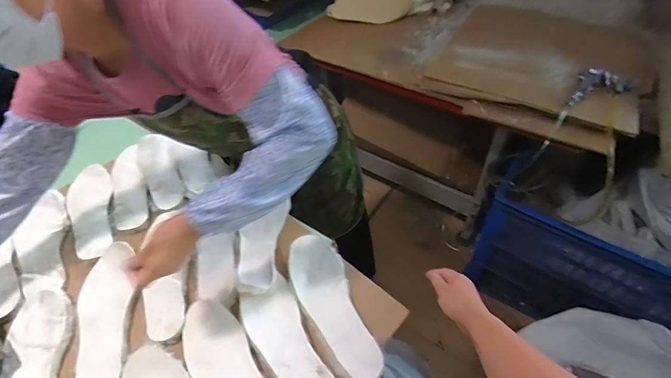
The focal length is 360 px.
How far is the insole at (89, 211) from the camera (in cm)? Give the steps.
Edges: (89, 165), (89, 259)
Physical span: about 20.8 cm
Span in the image = 259 - 165 = 94 px
Distance = focal length * physical span / span in the image = 360 * 20.8 / 94 = 79.7 cm
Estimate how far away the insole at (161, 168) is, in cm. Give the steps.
Edges: (146, 135), (173, 208)
Physical span: about 18.4 cm
Span in the image = sqrt((173 - 146)^2 + (208 - 135)^2) = 78 px
Distance = focal length * physical span / span in the image = 360 * 18.4 / 78 = 84.9 cm
